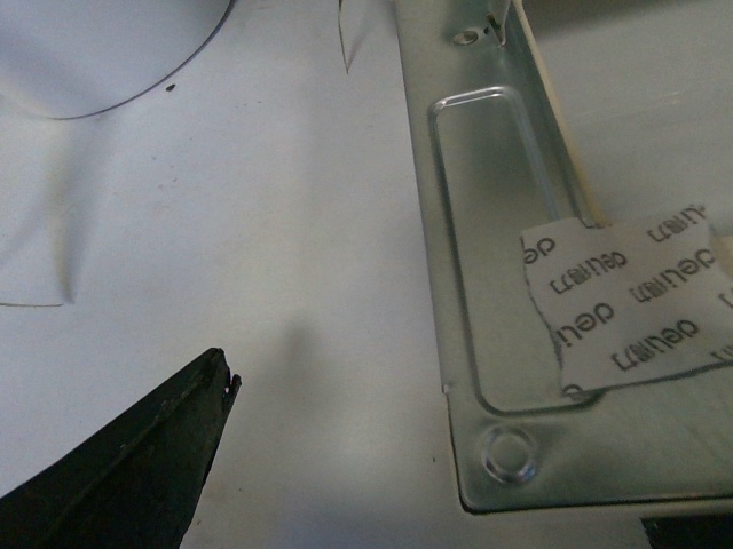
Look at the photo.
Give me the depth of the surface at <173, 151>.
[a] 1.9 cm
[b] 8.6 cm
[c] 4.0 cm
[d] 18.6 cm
[d] 18.6 cm
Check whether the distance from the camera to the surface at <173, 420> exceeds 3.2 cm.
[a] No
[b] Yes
[b] Yes
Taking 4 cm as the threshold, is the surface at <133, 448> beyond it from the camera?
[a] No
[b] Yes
[b] Yes
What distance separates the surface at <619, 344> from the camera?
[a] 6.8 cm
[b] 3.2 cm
[a] 6.8 cm
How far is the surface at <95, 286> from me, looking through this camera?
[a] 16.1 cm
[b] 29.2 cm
[a] 16.1 cm
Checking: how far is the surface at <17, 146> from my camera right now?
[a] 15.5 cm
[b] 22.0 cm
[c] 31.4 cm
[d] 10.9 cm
[b] 22.0 cm
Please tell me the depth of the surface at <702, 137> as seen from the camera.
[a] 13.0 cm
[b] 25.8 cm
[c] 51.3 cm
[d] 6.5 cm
[a] 13.0 cm
